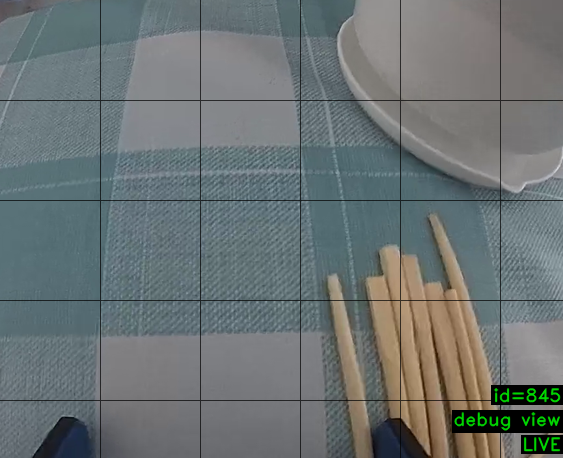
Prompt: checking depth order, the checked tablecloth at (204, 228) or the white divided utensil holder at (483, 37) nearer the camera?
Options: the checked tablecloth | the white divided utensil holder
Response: the white divided utensil holder

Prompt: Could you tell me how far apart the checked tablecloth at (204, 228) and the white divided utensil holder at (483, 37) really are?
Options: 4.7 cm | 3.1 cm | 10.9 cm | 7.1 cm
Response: 10.9 cm

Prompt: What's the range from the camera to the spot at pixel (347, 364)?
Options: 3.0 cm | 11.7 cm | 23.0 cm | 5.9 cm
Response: 11.7 cm

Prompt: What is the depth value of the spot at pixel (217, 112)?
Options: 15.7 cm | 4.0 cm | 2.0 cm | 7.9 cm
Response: 15.7 cm

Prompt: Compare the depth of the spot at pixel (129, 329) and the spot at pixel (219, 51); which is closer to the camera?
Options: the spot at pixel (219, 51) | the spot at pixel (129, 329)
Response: the spot at pixel (129, 329)

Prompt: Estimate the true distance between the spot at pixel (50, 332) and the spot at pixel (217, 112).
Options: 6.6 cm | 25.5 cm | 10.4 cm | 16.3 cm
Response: 10.4 cm

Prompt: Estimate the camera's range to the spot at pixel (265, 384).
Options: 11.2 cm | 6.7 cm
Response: 11.2 cm

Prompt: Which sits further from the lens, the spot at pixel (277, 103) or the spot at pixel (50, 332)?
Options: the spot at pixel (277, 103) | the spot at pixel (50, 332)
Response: the spot at pixel (277, 103)

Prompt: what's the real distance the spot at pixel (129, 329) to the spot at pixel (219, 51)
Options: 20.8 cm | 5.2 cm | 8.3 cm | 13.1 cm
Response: 13.1 cm

